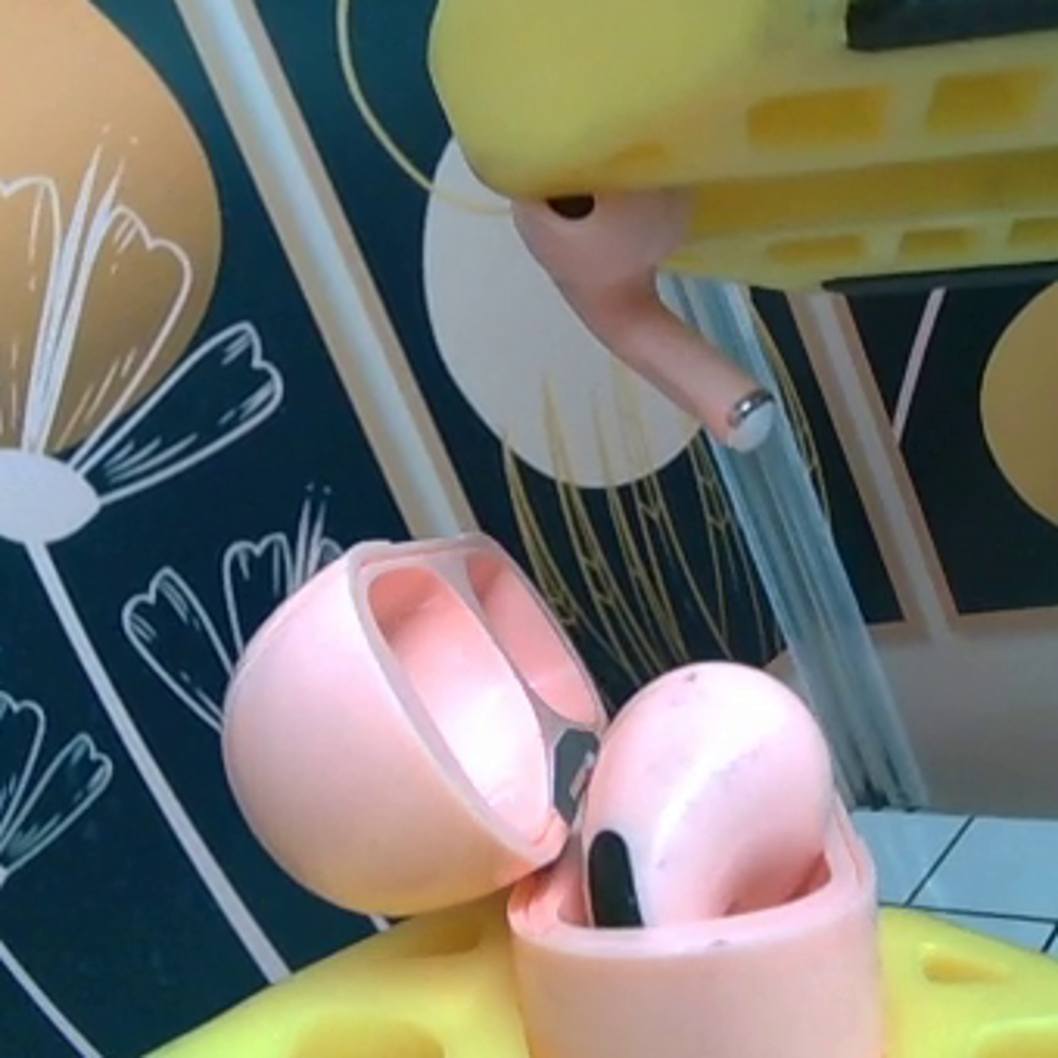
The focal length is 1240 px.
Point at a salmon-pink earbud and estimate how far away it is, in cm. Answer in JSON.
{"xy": [714, 804], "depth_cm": 6.9}
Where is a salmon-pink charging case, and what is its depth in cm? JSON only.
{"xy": [409, 698], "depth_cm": 7.1}
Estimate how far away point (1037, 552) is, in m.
0.78
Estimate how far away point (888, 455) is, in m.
0.82
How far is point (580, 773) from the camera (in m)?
0.08
